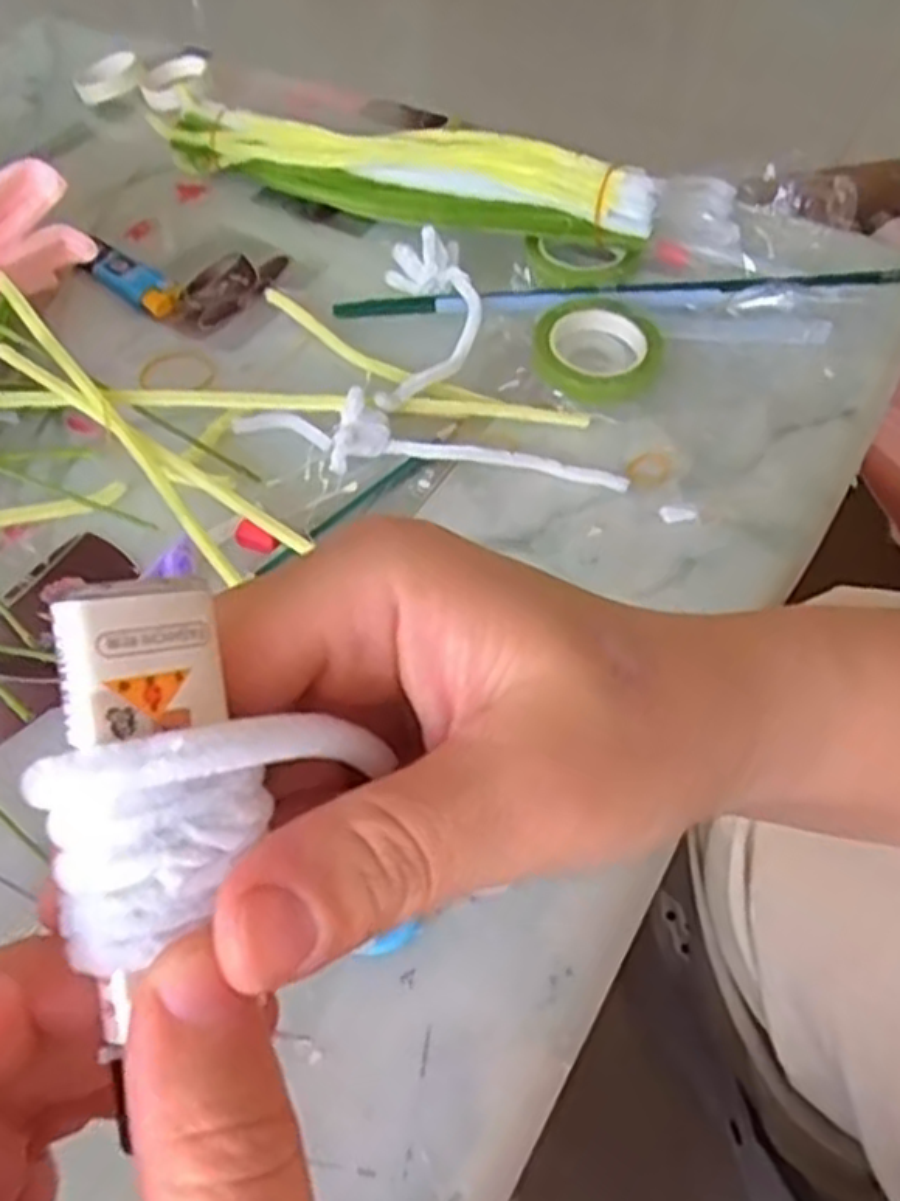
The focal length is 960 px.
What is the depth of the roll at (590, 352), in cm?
47.2
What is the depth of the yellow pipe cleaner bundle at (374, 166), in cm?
54.2
